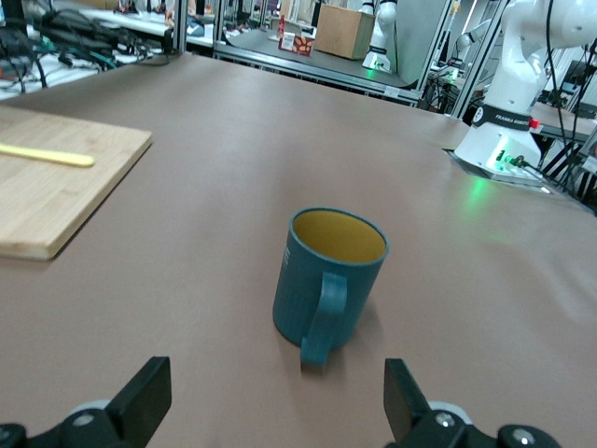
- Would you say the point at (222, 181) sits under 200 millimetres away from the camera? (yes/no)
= no
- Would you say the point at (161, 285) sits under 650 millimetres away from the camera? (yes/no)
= yes
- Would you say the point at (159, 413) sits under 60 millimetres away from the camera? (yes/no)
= no
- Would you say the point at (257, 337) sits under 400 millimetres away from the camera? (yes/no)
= yes
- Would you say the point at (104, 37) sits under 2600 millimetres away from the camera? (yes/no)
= yes
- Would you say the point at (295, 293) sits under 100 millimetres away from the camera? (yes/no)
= no
